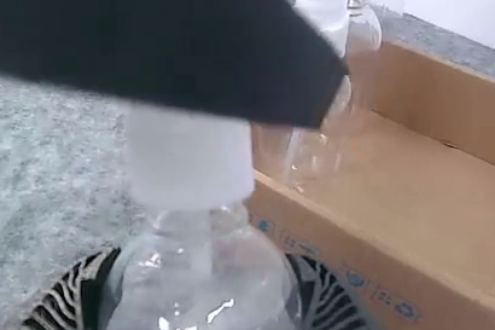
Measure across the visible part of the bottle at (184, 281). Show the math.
Actual span ≈ 3.9 cm
Endpoints: (112, 271), (298, 299)
Apparent span = √((298 − 112)² + (299 − 271)²) = 188 px
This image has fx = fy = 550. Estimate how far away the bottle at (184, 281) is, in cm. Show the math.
Depth = focal length × actual span ÷ apparent span = 550 × 3.9 ÷ 188 = 11.4 cm
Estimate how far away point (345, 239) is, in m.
0.23
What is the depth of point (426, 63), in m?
0.32
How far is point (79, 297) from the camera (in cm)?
11.0
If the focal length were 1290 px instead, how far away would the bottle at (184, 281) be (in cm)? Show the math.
Depth = focal length × actual span ÷ apparent span = 1290 × 3.9 ÷ 188 = 26.8 cm
